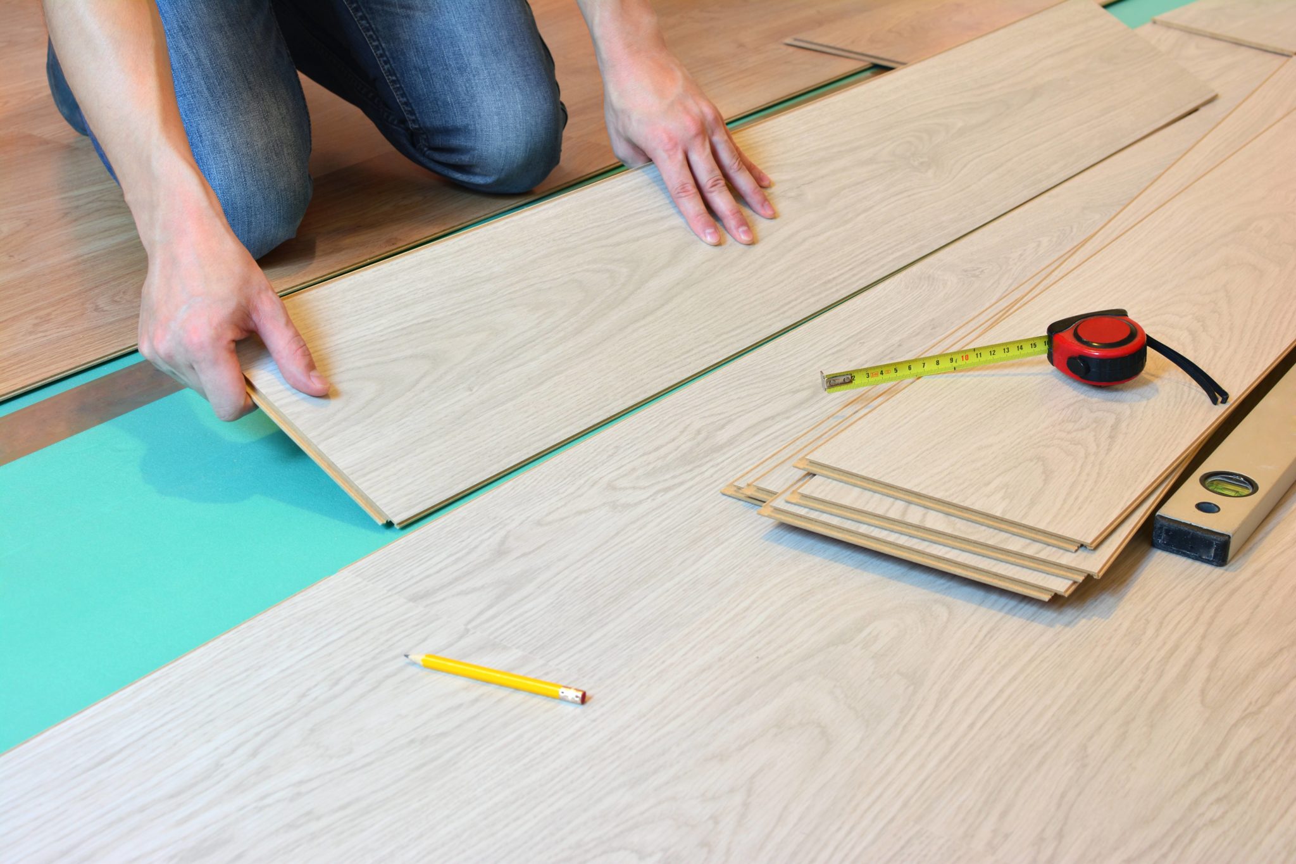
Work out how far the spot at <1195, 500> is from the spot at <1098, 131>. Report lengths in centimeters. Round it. 68 centimeters
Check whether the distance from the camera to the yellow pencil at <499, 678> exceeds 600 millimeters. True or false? true
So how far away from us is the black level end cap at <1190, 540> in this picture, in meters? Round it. 1.00 meters
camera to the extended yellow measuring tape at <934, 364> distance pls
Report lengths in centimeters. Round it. 112 centimeters
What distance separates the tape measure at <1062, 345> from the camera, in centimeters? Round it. 107 centimeters
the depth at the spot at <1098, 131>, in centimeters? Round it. 158 centimeters
